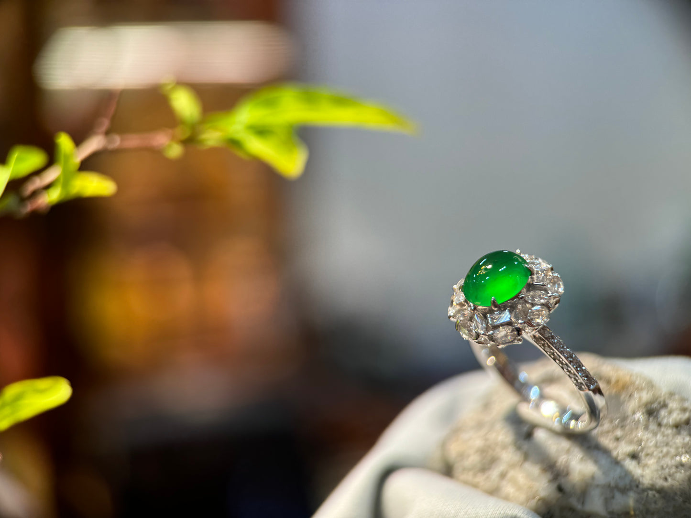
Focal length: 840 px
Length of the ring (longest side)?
Approx. 3 cm.

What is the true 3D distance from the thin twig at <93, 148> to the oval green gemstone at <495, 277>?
Approx. 6 cm.

